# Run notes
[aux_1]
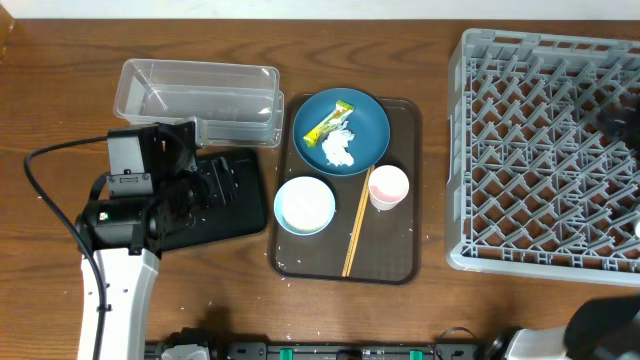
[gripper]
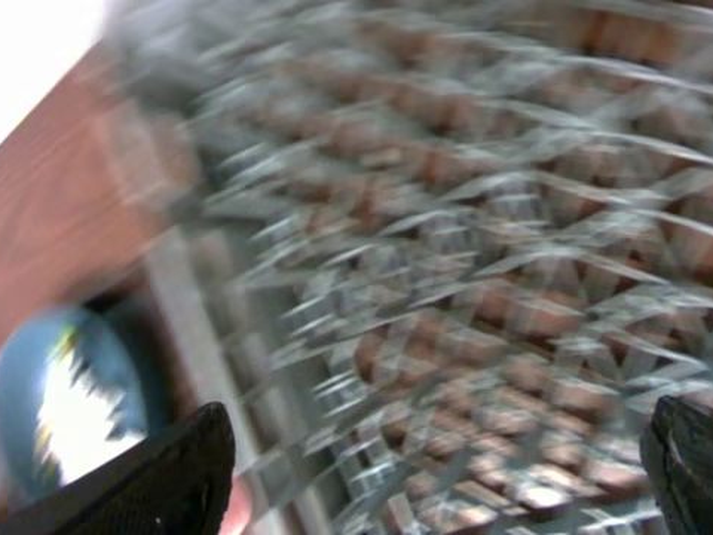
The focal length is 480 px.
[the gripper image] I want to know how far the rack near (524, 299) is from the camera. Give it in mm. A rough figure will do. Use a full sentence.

The picture puts the rack near (524, 299) at a depth of 319mm.

